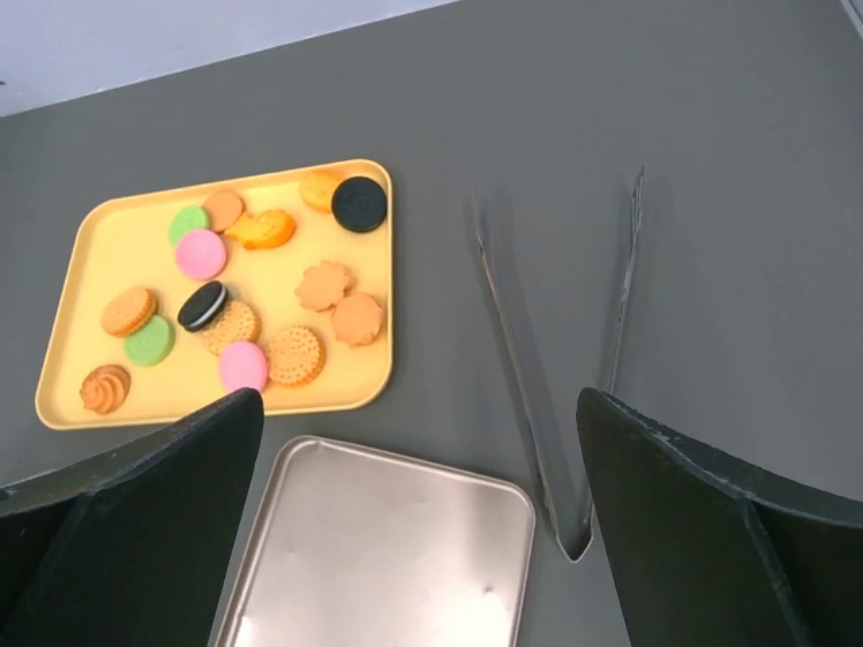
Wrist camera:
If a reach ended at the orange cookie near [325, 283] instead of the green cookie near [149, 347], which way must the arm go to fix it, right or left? Left.
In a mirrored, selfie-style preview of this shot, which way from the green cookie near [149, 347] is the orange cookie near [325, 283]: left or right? Left.
